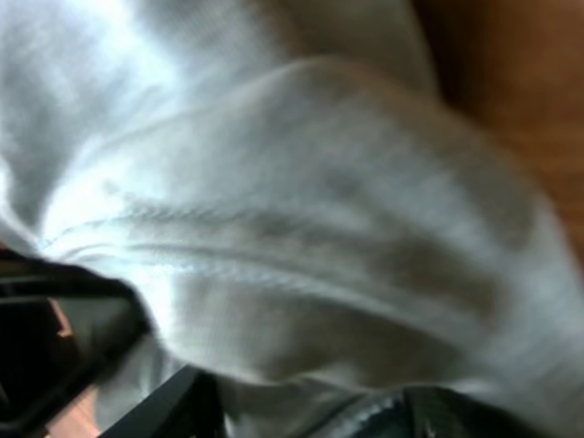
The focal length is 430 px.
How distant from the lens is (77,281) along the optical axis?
0.14 metres

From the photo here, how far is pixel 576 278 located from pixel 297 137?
5.3 centimetres

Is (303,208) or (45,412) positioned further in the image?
(45,412)

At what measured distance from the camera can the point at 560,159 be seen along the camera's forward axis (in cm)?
6.4

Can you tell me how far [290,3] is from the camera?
0.07m

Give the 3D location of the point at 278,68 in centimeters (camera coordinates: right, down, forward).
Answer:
(-0.2, -2.7, 7.6)

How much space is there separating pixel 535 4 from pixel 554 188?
0.03 m

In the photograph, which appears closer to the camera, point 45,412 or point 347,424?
point 347,424

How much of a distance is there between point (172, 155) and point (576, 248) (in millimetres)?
74

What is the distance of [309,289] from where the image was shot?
0.245ft

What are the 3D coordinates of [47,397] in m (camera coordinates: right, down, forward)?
(-0.080, 0.058, 0.145)

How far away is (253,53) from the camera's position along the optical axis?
7.8cm

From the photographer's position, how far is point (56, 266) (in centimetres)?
14.2

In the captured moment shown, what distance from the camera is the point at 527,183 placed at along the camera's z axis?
69 millimetres

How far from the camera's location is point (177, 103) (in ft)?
0.29

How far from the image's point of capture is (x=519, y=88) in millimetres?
64

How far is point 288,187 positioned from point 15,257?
113mm

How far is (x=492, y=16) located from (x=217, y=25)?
0.05 metres

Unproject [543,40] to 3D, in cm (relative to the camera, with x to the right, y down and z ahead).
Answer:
(3.6, -2.6, 5.9)

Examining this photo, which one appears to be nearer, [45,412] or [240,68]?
[240,68]

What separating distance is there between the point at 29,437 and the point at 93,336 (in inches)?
1.32
